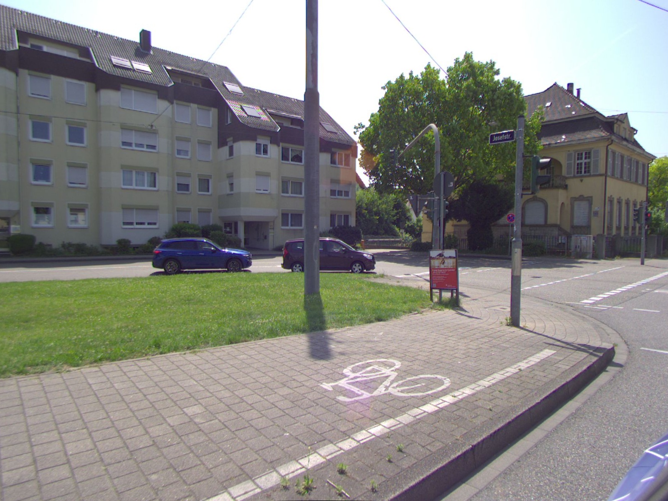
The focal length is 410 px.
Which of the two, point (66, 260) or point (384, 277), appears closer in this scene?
point (384, 277)

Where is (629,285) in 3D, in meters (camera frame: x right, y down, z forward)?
(9.66, 1.09, 13.79)

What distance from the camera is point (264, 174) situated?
3237cm

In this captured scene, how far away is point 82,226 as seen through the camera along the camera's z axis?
28.5 m

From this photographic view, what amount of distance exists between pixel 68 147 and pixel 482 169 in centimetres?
2796

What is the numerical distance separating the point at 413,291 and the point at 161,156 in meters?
25.7

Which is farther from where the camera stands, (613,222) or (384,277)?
(613,222)

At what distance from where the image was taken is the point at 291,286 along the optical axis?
12.1m

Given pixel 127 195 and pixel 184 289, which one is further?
pixel 127 195

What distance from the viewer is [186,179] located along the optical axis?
1302 inches

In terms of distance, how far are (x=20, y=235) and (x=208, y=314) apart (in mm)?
24612

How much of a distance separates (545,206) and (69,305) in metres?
35.1

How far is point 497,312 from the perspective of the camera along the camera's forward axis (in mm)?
8601

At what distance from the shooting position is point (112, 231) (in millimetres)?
28539

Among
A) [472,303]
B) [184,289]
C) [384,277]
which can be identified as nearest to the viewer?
[472,303]

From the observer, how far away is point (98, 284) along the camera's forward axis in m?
13.1

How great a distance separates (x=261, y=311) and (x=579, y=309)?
7.03 meters

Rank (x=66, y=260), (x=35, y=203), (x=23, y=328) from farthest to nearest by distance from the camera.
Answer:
(x=35, y=203) → (x=66, y=260) → (x=23, y=328)

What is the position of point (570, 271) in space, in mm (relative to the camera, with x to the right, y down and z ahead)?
(10449, 902, 18573)

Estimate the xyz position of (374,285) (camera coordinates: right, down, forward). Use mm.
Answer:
(1169, 990, 12170)

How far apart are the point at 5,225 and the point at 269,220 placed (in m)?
19.3

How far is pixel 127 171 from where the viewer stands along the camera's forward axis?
29.4 m

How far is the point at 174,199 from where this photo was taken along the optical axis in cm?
3244
